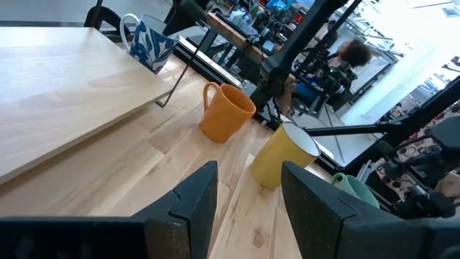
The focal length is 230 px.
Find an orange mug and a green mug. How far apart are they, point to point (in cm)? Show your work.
Orange mug: at (231, 108), depth ≈ 44.0 cm
Green mug: at (343, 182), depth ≈ 49.7 cm
Gap across the image ≈ 28.6 cm
Depth gap = 49.7 - 44.0 = 5.7 cm
Distance = √(gap across the image² + depth gap²) = √(28.6² + 5.7²) = 29.2 cm
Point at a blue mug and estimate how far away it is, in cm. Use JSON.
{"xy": [151, 50], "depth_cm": 46.5}
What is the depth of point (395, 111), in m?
3.983
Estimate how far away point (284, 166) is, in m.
0.102
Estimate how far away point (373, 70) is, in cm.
424.6
